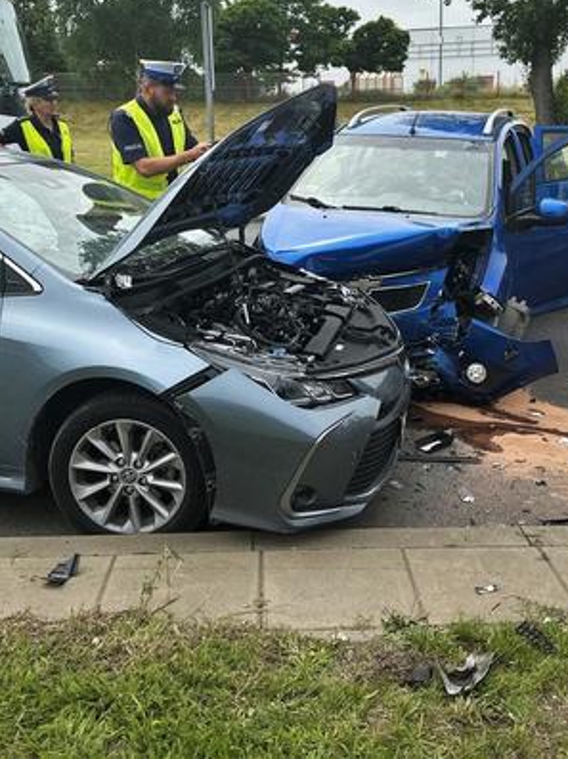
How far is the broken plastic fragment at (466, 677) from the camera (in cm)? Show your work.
Edge pixels: (441, 684), (494, 659)
True span ≈ 16.7 cm
Apparent span = √((494 - 441)² + (684 - 659)²) = 59 px
Focal length ≈ 910 px
Distance = focal length · true span / apparent span = 910 · 16.7 / 59 = 257.6 cm
